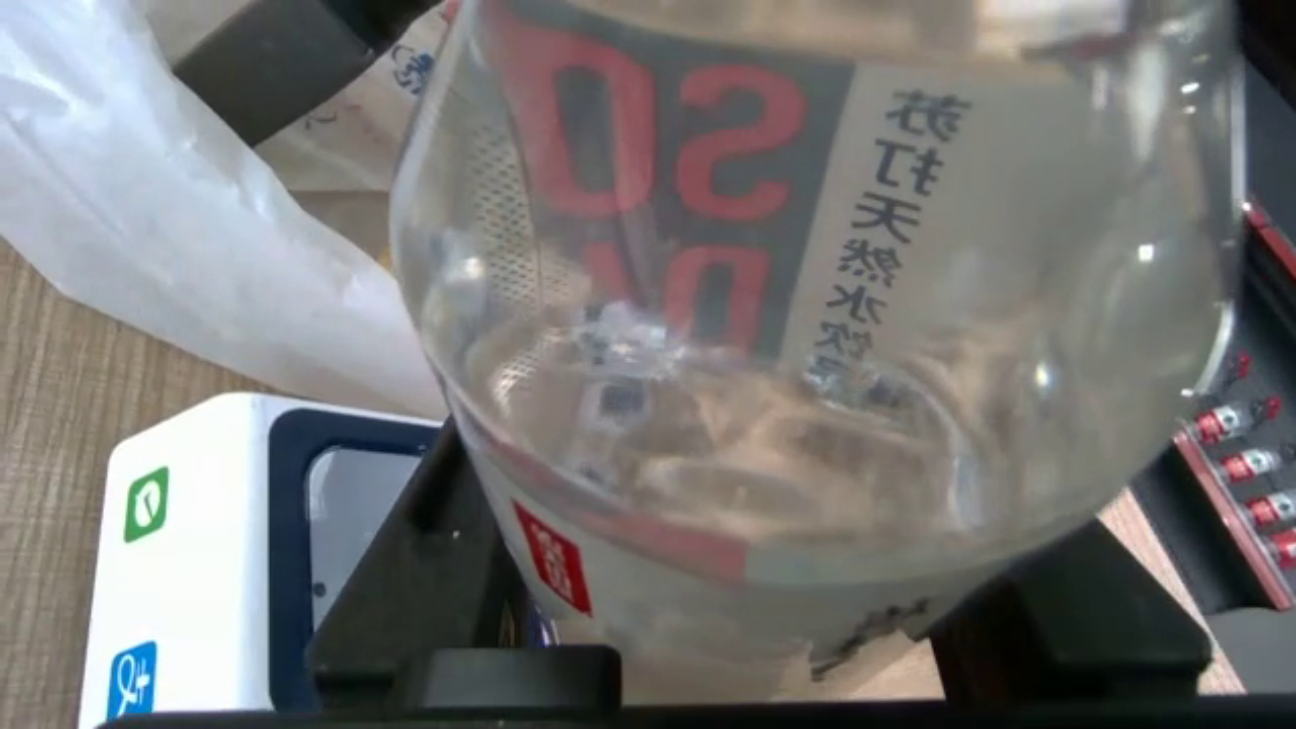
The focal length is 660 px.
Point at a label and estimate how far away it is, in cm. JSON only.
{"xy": [146, 497], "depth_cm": 17.2}
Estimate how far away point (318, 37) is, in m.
0.21
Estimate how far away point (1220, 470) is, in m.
1.52
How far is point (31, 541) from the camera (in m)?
0.17
